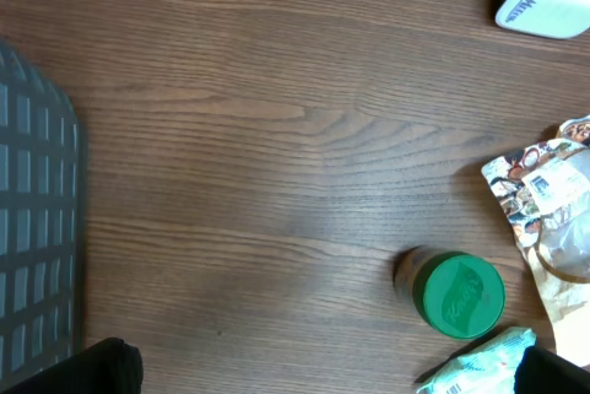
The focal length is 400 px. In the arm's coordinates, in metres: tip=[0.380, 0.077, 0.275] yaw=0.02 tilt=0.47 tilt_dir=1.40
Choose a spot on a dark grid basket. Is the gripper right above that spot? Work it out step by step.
Dark grid basket: at (9, 142)
Going straight down, the gripper lands at: (295, 258)
Gap right in the picture ≈ -0.164 m
Gap up in the picture ≈ 0.077 m
Picture right, in the arm's axes = (cos(yaw), sin(yaw)) = (cos(0.02), sin(0.02)) = (1.000, 0.020)
Picture up, in the arm's axes = (-sin(yaw), cos(yaw)) = (-0.020, 1.000)
Move = gap right × picture right + gap up × picture up = -0.164 × (1.000, 0.020) + 0.077 × (-0.020, 1.000) = (-0.166, 0.074) m
New position = tip + move = (0.380, 0.077) + (-0.166, 0.074) = (0.214, 0.151) m
Distance to move = √((-0.166)² + 0.074²) = 0.182 m
Lined up (within 0.02 m)? 0.182 ≥ 0.02, so no
